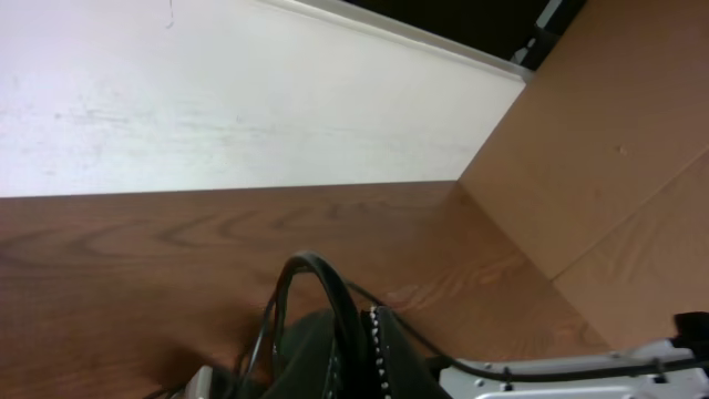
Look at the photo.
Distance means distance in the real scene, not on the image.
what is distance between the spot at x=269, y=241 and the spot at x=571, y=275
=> 781 mm
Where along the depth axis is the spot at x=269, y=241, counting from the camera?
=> 657 mm
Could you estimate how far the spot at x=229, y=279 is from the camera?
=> 563 mm
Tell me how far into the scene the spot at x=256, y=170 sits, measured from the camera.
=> 709 mm
